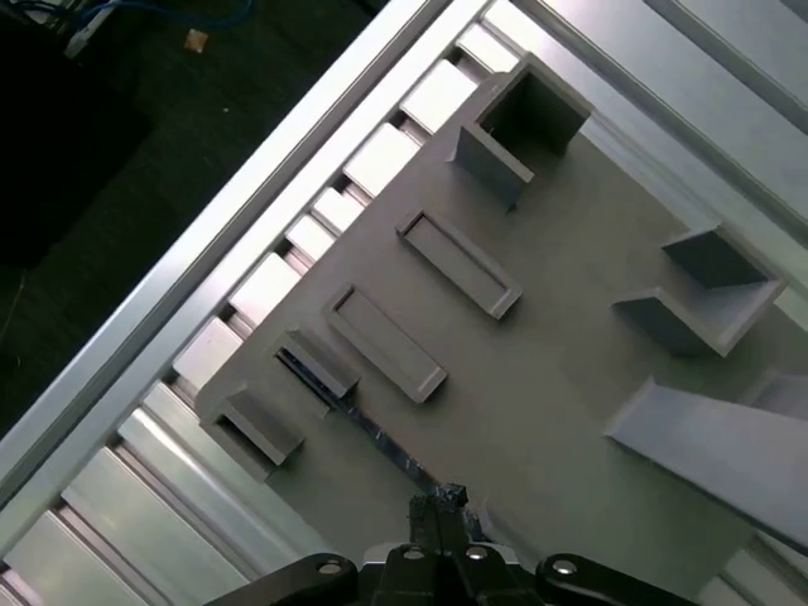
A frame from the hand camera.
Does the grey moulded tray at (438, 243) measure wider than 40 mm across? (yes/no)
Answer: no
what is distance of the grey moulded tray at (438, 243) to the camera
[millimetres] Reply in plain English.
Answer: Roughly 210 mm from the viewpoint.
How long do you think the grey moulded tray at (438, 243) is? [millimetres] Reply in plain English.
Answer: That's around 56 mm.
